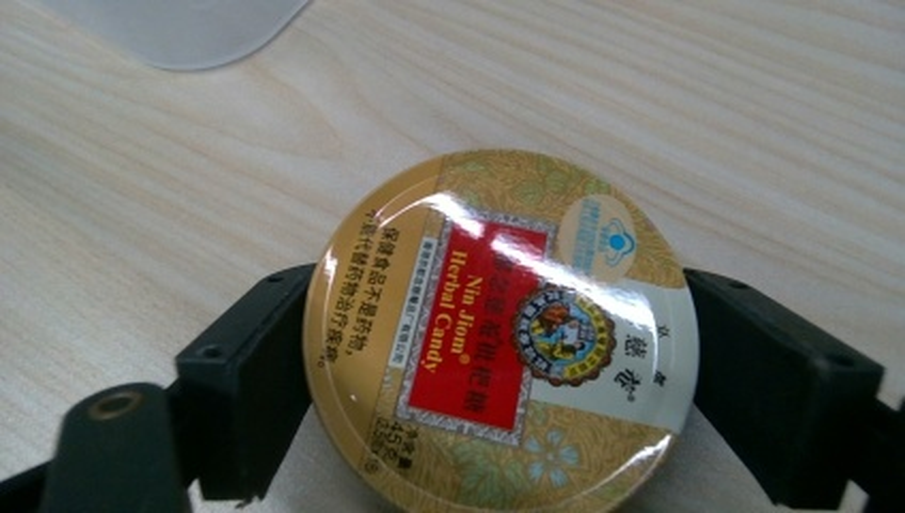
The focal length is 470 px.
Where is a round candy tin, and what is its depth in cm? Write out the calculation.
Pixel: (500, 328)
Endpoints: (306, 329), (697, 334)
Size in the image = sqrt((697 - 306)**2 + (334 - 329)**2) = 391 px
Real size ~ 5.9 cm
Distance from the camera = focal length * real size / size in the image = 470 * 5.9 / 391 = 7.1 cm
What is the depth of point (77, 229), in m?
0.114
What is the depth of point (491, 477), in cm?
6.4
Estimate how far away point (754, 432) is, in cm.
7.0
